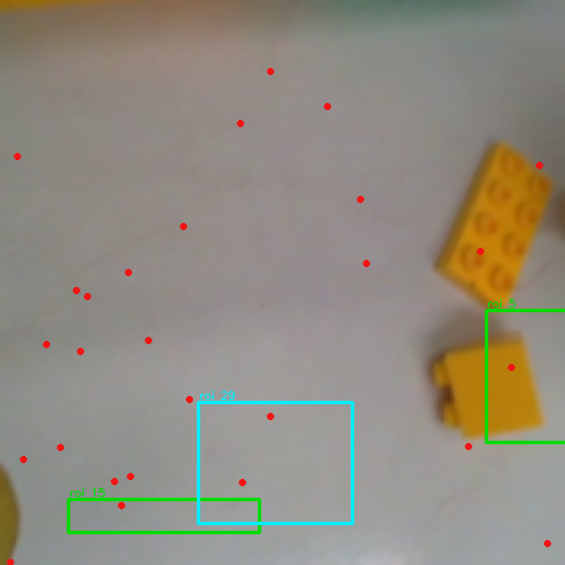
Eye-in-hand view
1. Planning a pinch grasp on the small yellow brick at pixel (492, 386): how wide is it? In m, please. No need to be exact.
0.04 meters.
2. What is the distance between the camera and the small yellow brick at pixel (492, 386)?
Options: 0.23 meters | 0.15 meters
0.23 meters
